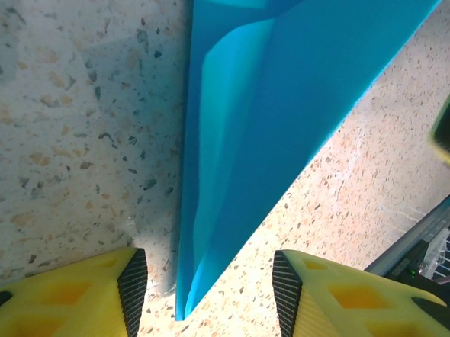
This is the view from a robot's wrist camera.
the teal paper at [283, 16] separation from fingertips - 8.3 centimetres
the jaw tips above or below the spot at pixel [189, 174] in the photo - below
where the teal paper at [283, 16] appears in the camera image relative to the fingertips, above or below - above
